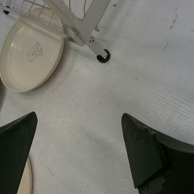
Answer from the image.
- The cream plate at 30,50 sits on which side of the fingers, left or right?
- Left.
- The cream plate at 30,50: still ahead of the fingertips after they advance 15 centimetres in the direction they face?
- Yes.
